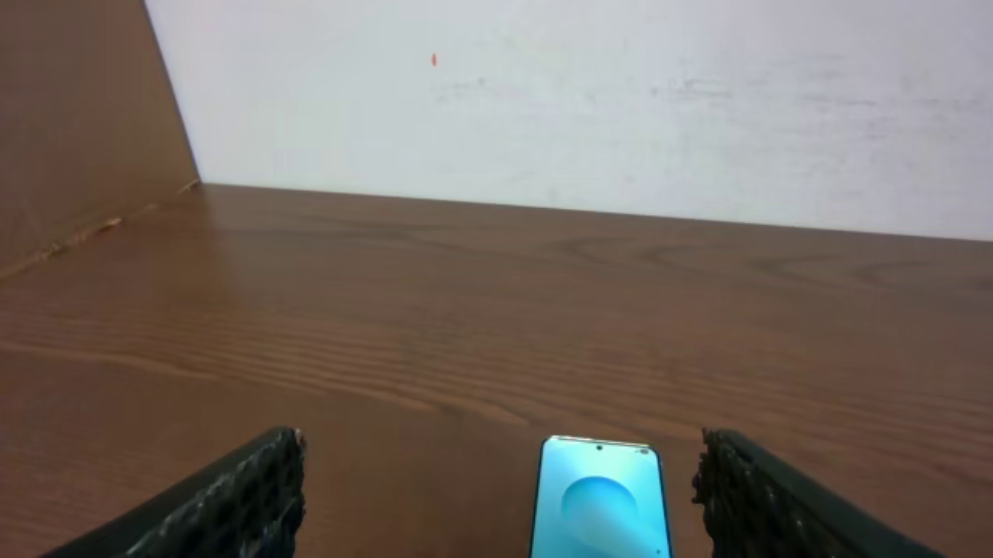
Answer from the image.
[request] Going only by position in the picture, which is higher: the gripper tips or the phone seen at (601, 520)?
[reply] the gripper tips
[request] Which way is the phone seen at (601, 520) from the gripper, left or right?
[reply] right
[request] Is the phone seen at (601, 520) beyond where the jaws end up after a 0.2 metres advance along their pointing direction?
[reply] nope
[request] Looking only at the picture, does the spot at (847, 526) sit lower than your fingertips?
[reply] yep
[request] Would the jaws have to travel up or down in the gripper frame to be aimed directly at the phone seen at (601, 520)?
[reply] down
